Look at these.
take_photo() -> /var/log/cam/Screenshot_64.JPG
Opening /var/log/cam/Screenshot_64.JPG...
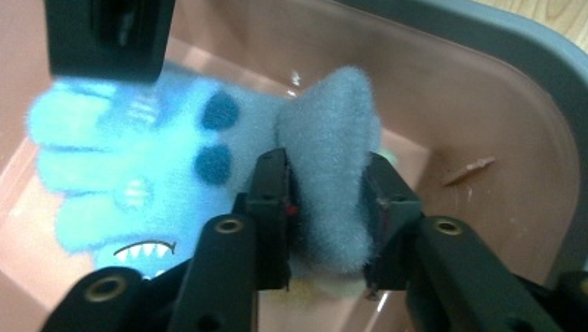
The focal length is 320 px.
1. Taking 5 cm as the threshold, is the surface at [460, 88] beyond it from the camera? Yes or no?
Yes
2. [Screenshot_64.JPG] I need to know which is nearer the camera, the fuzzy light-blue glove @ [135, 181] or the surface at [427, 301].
The surface at [427, 301]
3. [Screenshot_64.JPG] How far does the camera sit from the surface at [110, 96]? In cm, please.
9.2 cm
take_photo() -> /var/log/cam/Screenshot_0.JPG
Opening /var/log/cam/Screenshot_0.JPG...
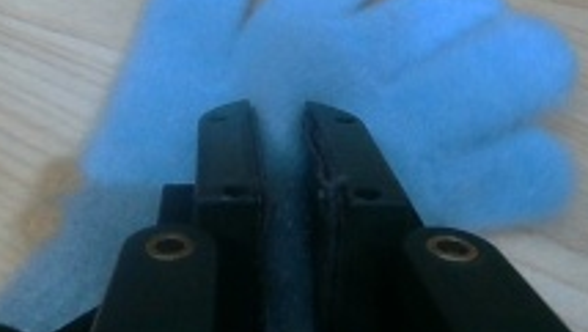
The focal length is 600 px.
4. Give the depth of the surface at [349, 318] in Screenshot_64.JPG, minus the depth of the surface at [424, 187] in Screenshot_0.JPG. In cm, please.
4.6 cm
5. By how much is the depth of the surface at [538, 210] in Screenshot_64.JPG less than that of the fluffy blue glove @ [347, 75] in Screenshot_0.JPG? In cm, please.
2.4 cm
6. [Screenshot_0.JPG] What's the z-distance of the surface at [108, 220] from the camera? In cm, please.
9.2 cm
